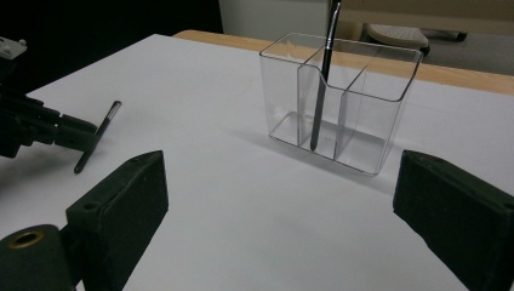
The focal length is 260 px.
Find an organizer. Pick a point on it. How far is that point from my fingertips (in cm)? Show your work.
Where the fingertips would meet: pixel (277, 160), depth: about 11.2 cm
Organizer: pixel (373, 69), depth: about 24.7 cm
Forward = object depth - fingertip depth = 24.7 - 11.2 = 13.5 cm
Right of the fingertips: about 10.2 cm
Down from the fingertips: about -7.8 cm
Total distance = sqrt(forward^2 + right^2 + down^2) = sqrt(13.5^2 + 10.2^2 + (-7.8)^2) = 18.6 cm
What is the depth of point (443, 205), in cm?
7.6
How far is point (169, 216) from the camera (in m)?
0.24
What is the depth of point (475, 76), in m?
0.39
